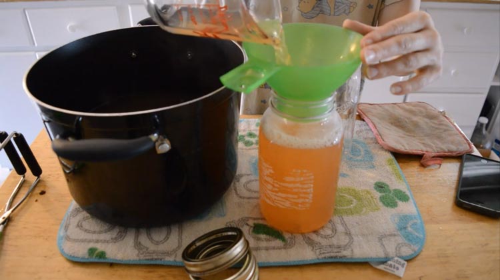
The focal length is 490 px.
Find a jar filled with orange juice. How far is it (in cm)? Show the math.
Pixel: (299, 163)
Edges: (296, 233), (303, 102)
Span in pixels = √((303 - 296)² + (233 - 102)²) = 131 px
True span ≈ 15.6 cm
Distance = focal length × true span / span in pixels = 490 × 15.6 / 131 = 58.4 cm
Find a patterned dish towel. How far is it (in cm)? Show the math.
Pixel: (343, 239)
Edges: (57, 242), (415, 205)
Span in pixels = √((415 - 57)² + (242 - 205)²) = 360 px
True span ≈ 46.4 cm
Distance = focal length × true span / span in pixels = 490 × 46.4 / 360 = 63.2 cm
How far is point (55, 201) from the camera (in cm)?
67.7
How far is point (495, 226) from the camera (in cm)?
64.1
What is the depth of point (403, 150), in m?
0.762
